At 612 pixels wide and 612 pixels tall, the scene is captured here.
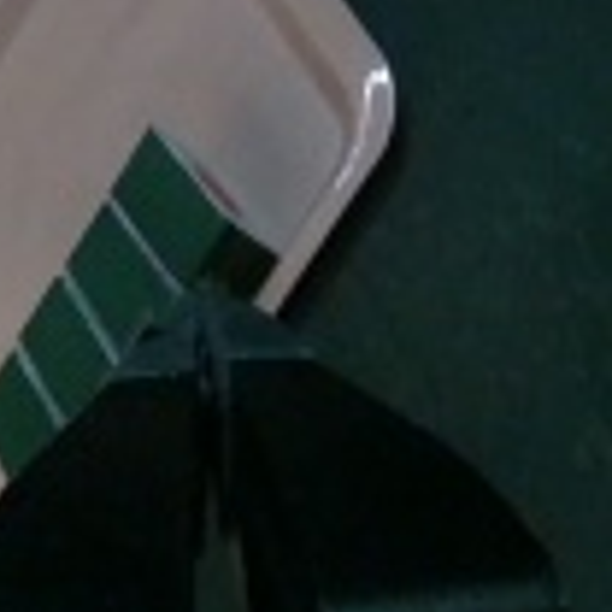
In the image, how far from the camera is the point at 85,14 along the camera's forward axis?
0.32 meters

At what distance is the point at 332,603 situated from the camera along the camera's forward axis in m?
0.08

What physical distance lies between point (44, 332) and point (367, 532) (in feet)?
0.67

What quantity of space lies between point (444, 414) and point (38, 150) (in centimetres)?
16.0

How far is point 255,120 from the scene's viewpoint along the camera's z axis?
29.4cm

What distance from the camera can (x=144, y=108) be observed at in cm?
30.9

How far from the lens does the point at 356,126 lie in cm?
27.6

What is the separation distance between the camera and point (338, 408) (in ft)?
0.34

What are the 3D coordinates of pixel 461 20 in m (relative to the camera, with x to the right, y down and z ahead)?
(0.044, -0.063, 0.276)

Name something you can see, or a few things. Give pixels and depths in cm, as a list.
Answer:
- pink tray (50, 67): 32.6 cm

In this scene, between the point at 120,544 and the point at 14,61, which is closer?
the point at 120,544

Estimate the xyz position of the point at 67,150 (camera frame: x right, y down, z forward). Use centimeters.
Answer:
(-8.4, -4.1, 31.8)

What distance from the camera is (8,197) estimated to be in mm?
325

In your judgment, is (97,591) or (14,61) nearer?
(97,591)

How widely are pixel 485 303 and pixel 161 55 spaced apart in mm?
125

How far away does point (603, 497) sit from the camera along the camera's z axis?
0.25 meters
